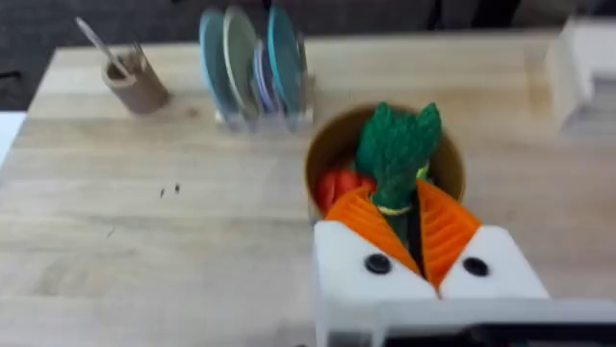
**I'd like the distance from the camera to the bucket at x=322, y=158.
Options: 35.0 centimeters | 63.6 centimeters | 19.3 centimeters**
35.0 centimeters

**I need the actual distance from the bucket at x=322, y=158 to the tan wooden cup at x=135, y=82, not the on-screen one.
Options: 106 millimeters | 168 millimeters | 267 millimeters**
267 millimeters

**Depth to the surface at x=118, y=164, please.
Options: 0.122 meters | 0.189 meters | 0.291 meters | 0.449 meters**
0.449 meters

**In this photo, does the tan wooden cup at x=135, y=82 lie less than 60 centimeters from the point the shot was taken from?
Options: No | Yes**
Yes

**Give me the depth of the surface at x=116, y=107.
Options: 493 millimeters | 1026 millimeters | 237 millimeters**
493 millimeters

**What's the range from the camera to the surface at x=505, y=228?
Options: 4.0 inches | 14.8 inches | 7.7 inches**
14.8 inches

